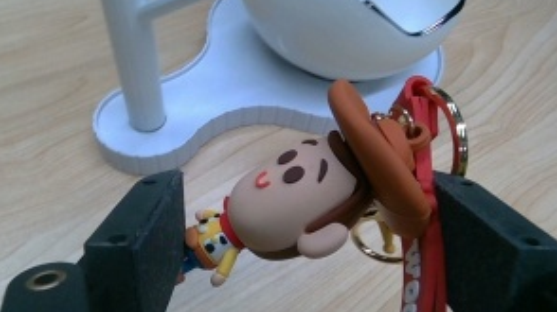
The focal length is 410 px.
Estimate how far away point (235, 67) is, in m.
0.262
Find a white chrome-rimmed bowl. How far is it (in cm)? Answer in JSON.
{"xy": [355, 10], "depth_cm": 19.3}
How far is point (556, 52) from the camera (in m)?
0.338
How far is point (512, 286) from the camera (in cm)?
6.7
